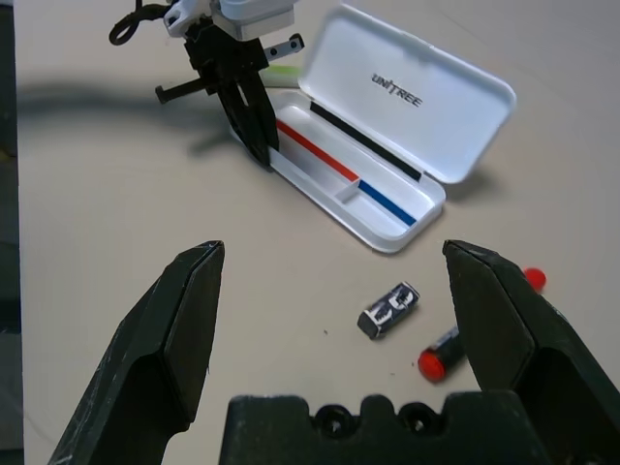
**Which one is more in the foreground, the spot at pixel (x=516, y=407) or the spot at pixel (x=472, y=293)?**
spot at pixel (x=516, y=407)

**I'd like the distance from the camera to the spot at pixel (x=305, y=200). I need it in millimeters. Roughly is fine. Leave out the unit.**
313

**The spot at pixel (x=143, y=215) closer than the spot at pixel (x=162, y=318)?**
no

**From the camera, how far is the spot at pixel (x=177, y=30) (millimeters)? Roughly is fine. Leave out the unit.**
297

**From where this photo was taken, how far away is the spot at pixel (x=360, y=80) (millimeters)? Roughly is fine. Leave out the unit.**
351

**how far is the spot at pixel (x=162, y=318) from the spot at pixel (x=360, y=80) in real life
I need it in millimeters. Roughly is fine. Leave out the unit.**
324

